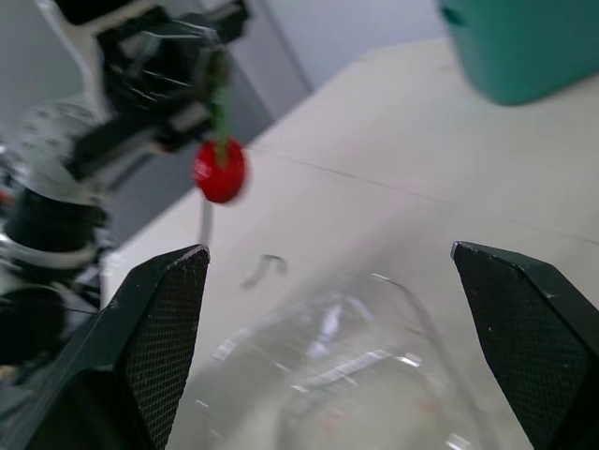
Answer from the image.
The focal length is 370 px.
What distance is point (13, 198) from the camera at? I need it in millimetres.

I'd estimate 248 millimetres.

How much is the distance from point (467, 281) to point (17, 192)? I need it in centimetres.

It comes to 28.3 centimetres.

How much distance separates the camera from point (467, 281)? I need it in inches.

Looks like 3.7 inches.

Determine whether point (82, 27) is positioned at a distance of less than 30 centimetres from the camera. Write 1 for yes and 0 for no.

1

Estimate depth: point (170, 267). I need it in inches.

Depth: 3.0 inches.

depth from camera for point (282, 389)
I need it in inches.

Close to 11.7 inches.

